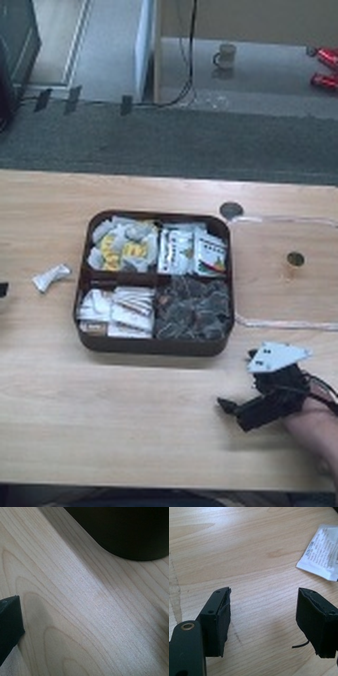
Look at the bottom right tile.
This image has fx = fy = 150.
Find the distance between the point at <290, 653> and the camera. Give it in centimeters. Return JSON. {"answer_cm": 11.6}
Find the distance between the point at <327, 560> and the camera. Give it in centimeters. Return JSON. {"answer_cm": 14.8}
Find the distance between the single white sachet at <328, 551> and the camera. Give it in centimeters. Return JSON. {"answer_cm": 15.2}
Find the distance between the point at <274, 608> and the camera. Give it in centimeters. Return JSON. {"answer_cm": 12.8}
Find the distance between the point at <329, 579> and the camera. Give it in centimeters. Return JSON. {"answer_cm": 14.0}
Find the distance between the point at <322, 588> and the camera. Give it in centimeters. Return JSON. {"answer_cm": 14.3}
